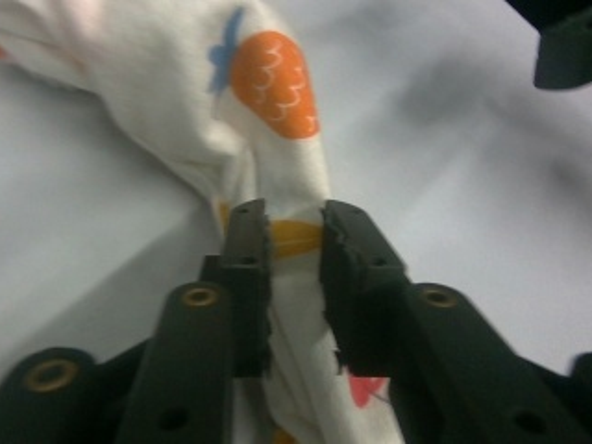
Operator: the depth at the cloth at pixel (x=272, y=167)?
Robot: The depth is 10.2 centimetres.
Operator: distance from camera to the point at (x=417, y=215)?
Robot: About 18.5 centimetres.
Operator: Depth of the point at (x=154, y=106) from the viewer?
Robot: That's 9.8 centimetres.
Operator: What's the depth of the point at (x=13, y=126) in this frame?
Robot: 11.8 centimetres.
Operator: How much farther from the viewer is the point at (x=433, y=61) than the point at (x=174, y=235)?
Robot: Estimated 12.5 centimetres.
Operator: Okay, the point at (x=444, y=60) versus the point at (x=457, y=406): which one's closer to the camera?
Robot: The point at (x=457, y=406) is the nearer one.
